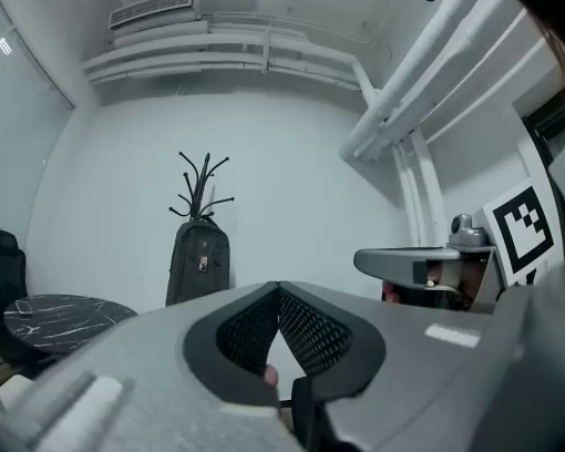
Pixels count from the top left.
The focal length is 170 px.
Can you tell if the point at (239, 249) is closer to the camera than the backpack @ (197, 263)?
no
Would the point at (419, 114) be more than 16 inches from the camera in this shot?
yes
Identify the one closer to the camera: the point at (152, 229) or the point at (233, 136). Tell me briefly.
Pretty sure it's the point at (152, 229).
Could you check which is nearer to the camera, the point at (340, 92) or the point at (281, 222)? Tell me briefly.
The point at (281, 222) is closer.
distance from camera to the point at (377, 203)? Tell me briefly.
The point at (377, 203) sits about 52.6 inches away.
